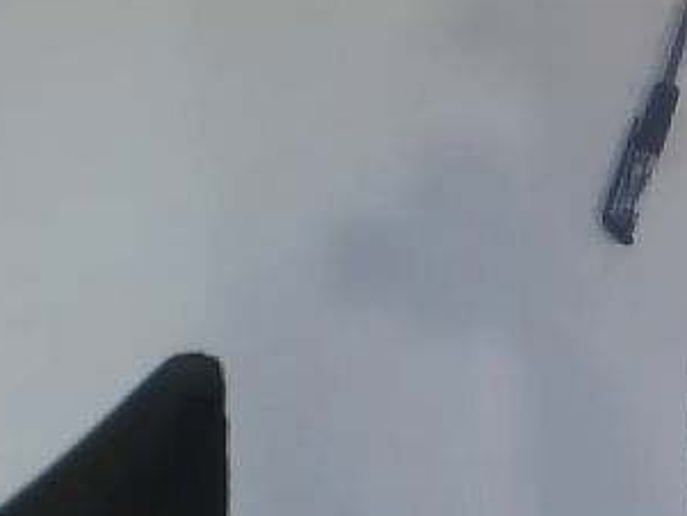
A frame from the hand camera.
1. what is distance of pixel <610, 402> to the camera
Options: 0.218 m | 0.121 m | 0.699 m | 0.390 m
0.390 m
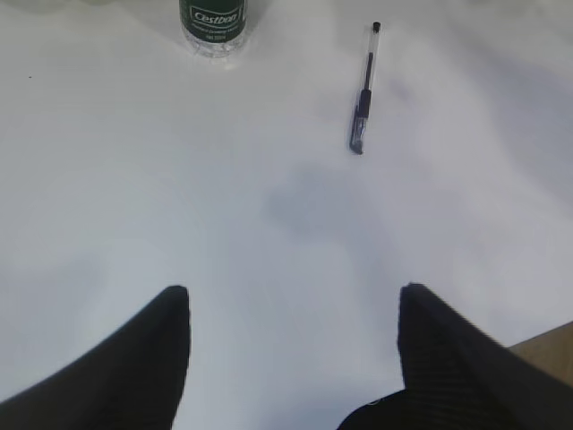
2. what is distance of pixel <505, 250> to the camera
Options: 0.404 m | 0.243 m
0.404 m
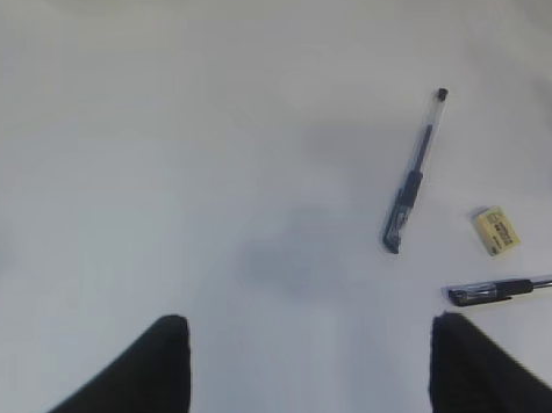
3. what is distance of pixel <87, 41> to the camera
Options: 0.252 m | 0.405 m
0.405 m
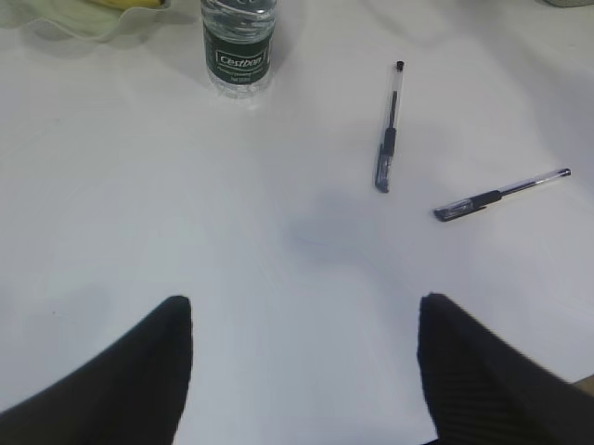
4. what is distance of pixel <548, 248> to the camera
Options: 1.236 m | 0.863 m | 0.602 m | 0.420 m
0.420 m
